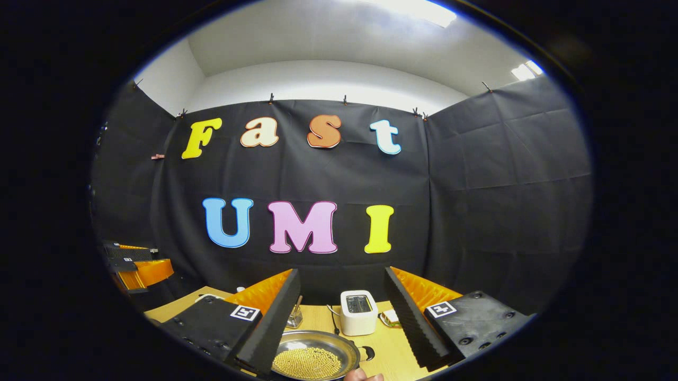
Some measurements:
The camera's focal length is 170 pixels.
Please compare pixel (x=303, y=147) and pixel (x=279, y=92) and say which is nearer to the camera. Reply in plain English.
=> Pixel (x=303, y=147) is in front.
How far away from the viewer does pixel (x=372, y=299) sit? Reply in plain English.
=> Maybe 21.8 inches.
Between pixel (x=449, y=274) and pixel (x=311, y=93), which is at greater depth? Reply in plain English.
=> Pixel (x=311, y=93) sits farther back.
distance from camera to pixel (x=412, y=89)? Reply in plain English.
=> That's 62.2 inches.
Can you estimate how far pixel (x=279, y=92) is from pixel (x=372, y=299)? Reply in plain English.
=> About 66.4 inches.
